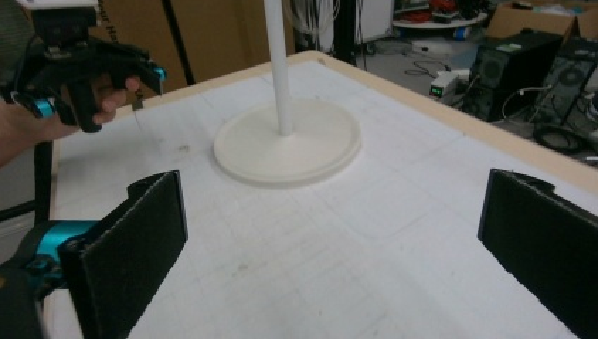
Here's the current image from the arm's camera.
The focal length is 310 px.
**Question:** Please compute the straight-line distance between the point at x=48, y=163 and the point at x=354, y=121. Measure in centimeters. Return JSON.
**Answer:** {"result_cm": 46.6}

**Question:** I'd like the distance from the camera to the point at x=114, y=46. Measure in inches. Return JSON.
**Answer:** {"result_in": 14.1}

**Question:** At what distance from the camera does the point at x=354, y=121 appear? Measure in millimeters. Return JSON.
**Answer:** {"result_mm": 445}

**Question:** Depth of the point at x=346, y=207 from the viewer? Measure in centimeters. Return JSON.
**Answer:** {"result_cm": 33.1}

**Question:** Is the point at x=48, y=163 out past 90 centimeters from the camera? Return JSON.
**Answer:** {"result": false}

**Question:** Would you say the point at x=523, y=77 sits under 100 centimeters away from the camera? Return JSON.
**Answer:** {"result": false}

